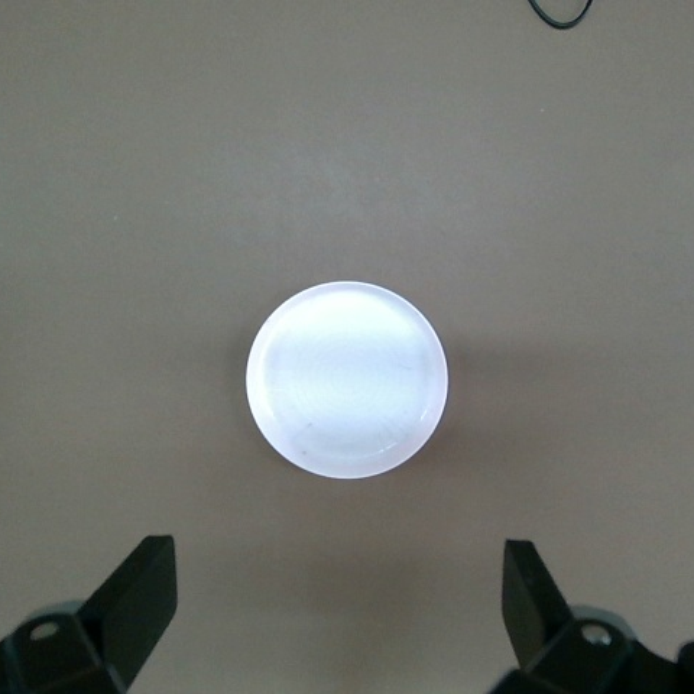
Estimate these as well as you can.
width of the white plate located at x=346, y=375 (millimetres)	186
